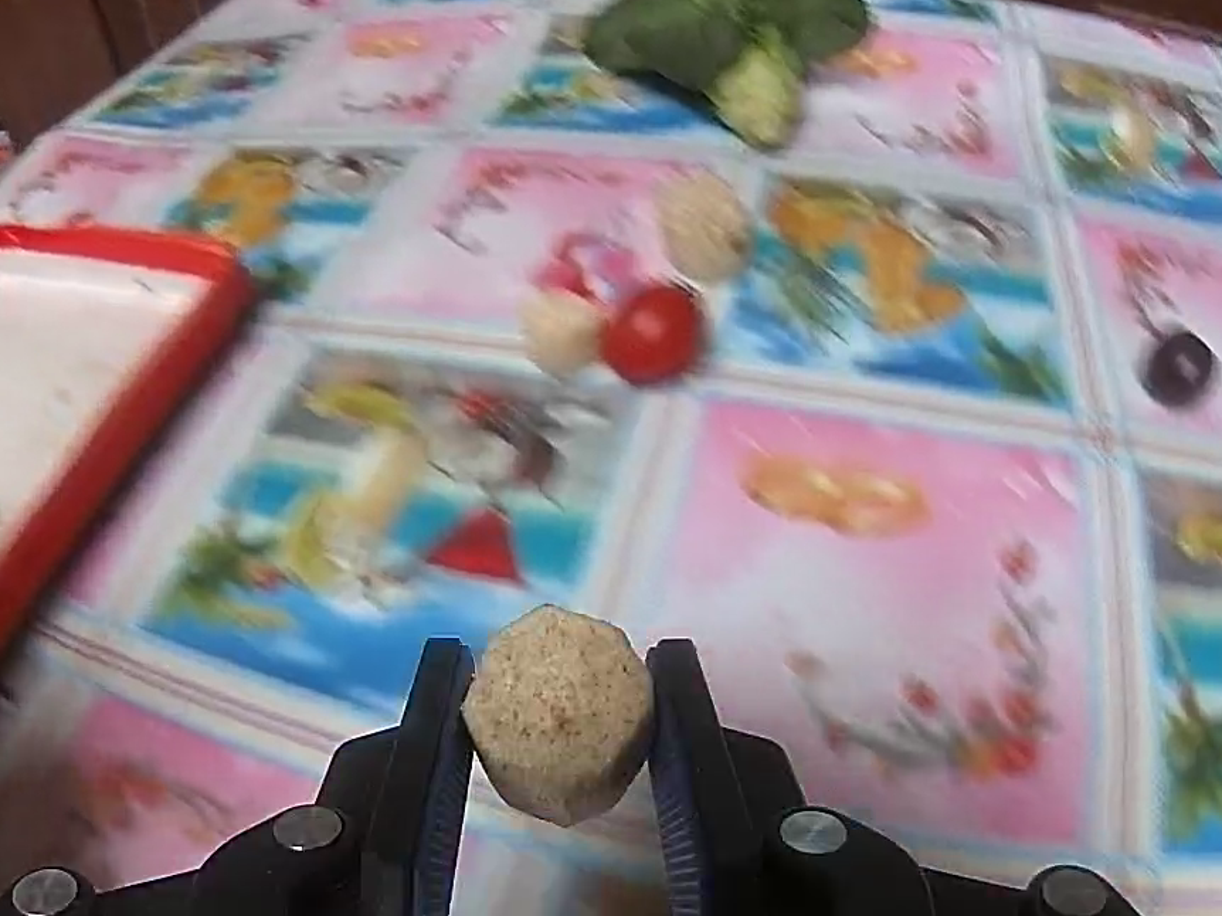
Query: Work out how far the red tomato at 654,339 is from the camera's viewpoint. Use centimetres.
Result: about 26 centimetres
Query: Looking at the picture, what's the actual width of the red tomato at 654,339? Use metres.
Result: about 0.03 metres
